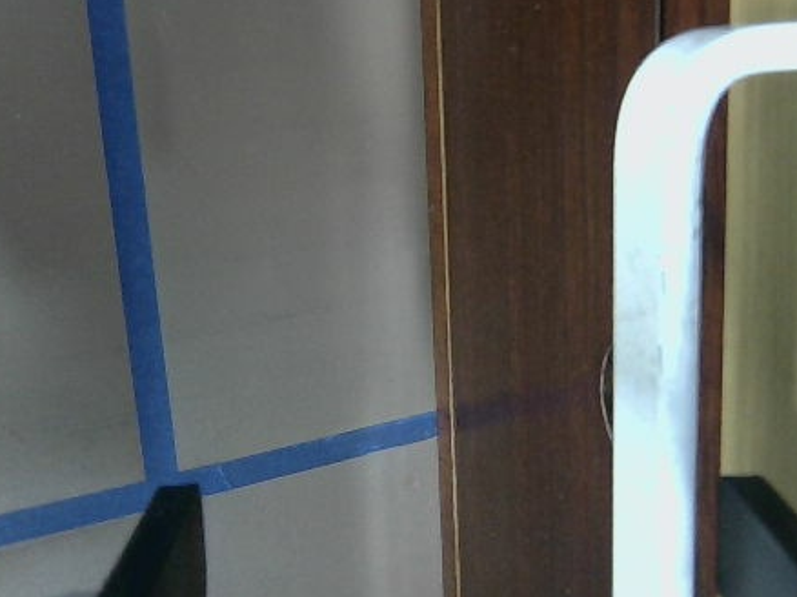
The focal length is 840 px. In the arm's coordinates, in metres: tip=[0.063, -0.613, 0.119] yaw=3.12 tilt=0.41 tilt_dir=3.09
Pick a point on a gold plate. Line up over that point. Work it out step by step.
Gold plate: at (794, 266)
Going straight down, the gripper lands at: (280, 335)
Error right in the picture ~ 0.047 m
Error up in the picture ~ 0.047 m
Picture right, in the arm's axes = (cos(yaw), sin(yaw)) = (cos(3.12), sin(3.12)) = (-1.000, 0.022)
Picture up, in the arm's axes = (-sin(yaw), cos(yaw)) = (-0.022, -1.000)
Move = error right * picture right + error up * picture up = 0.047 * (-1.000, 0.022) + 0.047 * (-0.022, -1.000) = (-0.048, -0.046) m
Target = tip + move = (0.063, -0.613) + (-0.048, -0.046) = (0.015, -0.659) m
Distance to move = sqrt((-0.048)**2 + (-0.046)**2) = 0.066 m
Lined up already (within 0.02 m)? 0.066 >= 0.02, so no
